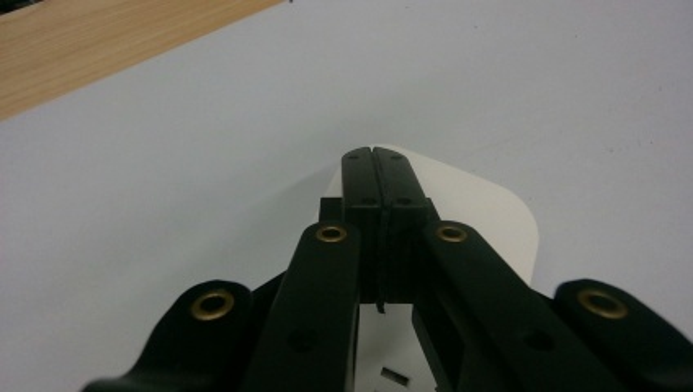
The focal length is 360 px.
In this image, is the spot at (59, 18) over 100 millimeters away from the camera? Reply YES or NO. YES
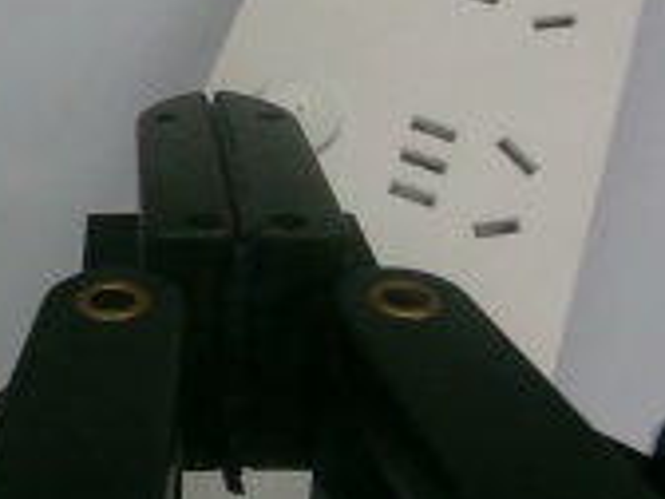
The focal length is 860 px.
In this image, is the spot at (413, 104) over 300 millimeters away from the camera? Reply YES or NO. NO
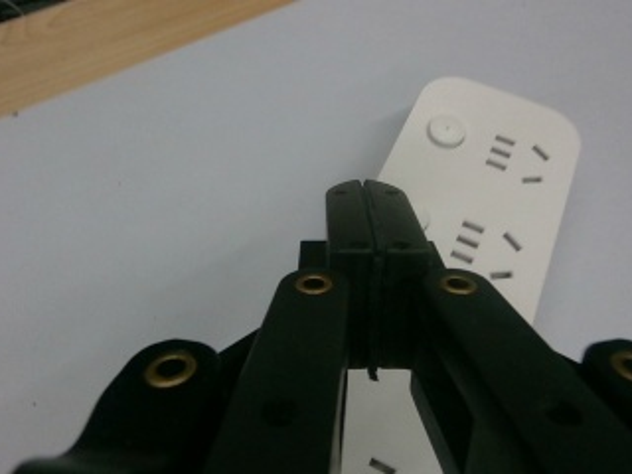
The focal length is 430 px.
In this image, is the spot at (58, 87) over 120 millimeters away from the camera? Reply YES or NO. YES
